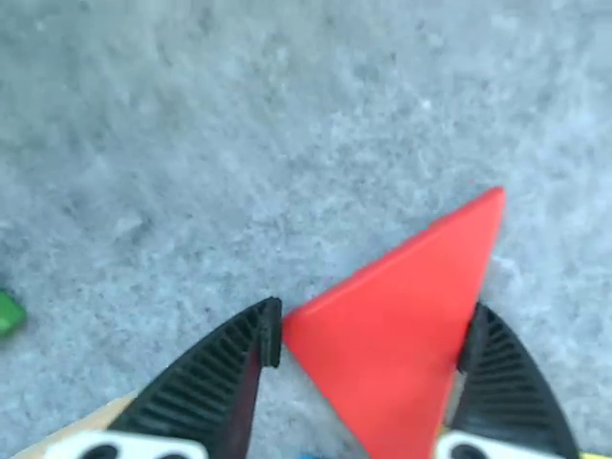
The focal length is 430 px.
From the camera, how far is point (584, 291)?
0.11m

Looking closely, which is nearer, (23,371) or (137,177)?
(137,177)

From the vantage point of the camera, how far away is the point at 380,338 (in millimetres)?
113

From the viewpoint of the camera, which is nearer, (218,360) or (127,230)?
(218,360)

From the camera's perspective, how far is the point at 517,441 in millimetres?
77

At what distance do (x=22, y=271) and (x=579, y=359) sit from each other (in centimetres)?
16.3

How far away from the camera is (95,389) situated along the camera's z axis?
0.14 m

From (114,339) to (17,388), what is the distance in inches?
1.74

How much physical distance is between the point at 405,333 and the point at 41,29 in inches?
4.83

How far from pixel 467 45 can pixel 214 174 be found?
0.07 meters

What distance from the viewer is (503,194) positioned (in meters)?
0.10

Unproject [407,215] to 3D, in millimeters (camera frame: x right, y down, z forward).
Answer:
(23, -4, 112)

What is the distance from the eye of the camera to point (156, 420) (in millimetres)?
80

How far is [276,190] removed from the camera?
115 mm

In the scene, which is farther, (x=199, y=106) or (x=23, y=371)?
(x=23, y=371)

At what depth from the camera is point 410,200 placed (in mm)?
111

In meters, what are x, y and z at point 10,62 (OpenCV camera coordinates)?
(-0.082, -0.045, 0.115)

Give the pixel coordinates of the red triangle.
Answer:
(397, 359)
